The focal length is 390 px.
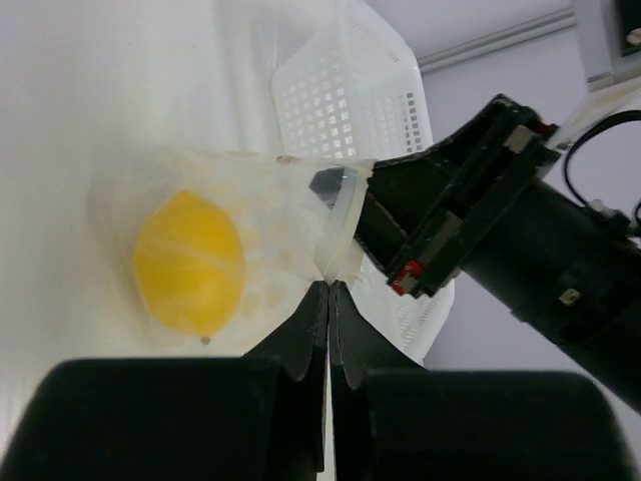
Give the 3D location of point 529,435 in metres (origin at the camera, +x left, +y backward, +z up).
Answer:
(-0.016, -0.030, -0.015)

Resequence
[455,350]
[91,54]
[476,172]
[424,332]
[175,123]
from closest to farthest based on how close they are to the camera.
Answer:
[476,172] < [91,54] < [175,123] < [424,332] < [455,350]

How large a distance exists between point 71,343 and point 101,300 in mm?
27

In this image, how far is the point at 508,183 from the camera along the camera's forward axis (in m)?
0.152

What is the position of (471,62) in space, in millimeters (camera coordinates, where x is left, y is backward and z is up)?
(-311, -830, 381)

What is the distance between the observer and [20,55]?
0.202 metres

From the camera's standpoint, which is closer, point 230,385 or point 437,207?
point 230,385

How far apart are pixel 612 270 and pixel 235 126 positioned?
0.296 meters

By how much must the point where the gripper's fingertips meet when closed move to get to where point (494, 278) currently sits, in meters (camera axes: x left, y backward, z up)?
(-0.075, -0.026, 0.003)

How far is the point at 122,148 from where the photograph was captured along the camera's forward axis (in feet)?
0.810

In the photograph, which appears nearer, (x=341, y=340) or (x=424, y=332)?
(x=341, y=340)

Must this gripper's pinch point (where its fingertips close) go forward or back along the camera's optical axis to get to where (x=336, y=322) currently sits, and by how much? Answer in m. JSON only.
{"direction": "back", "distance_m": 0.047}

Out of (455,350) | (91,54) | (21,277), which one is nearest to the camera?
(21,277)

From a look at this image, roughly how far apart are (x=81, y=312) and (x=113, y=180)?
0.081m

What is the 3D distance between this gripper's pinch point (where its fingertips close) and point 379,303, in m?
0.206

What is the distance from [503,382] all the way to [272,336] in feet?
0.220

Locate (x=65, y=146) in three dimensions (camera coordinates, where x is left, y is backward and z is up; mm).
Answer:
(146, -217, 53)

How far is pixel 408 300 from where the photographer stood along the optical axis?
0.523 metres

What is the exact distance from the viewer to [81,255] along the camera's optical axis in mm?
217

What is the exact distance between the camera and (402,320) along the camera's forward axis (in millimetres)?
458

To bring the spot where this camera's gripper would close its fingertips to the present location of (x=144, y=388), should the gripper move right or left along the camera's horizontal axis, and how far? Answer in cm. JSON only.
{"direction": "left", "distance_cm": 1.6}

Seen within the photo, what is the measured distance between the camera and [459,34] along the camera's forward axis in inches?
30.88

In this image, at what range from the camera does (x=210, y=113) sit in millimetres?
321

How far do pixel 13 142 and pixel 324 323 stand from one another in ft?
0.643

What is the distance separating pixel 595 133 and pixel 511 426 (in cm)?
17.4

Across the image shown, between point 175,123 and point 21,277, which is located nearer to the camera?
point 21,277

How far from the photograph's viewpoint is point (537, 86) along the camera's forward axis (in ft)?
2.470
